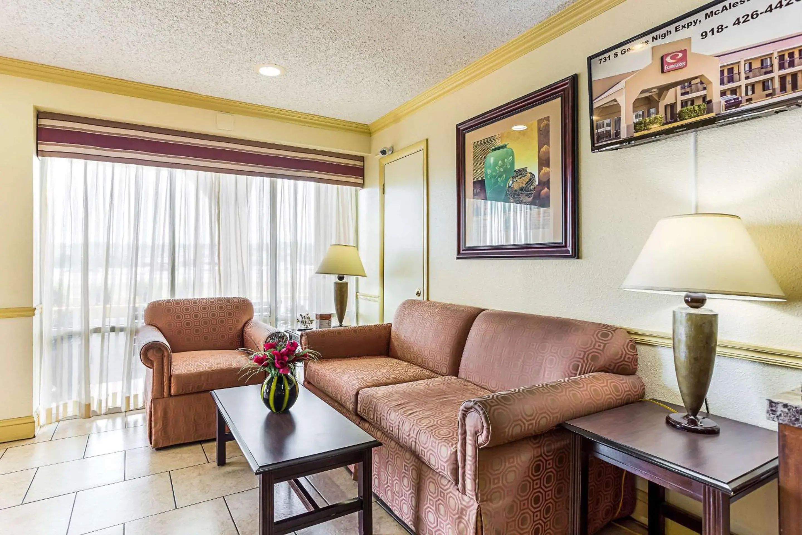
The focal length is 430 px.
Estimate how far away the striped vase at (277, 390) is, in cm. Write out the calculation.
Endpoints: (280, 373), (280, 413)
Actual size ≈ 19.0 cm
Size in pixels = 413 − 373 = 40 px
Distance = focal length × actual size / size in pixels = 430 × 19.0 / 40 = 204.2 cm
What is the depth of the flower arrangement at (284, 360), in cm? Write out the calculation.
Endpoints: (247, 361), (319, 355)
Actual size ≈ 35.2 cm
Size in pixels = √((319 − 247)² + (361 − 355)²) = 72 px
Distance = focal length × actual size / size in pixels = 430 × 35.2 / 72 = 210.2 cm
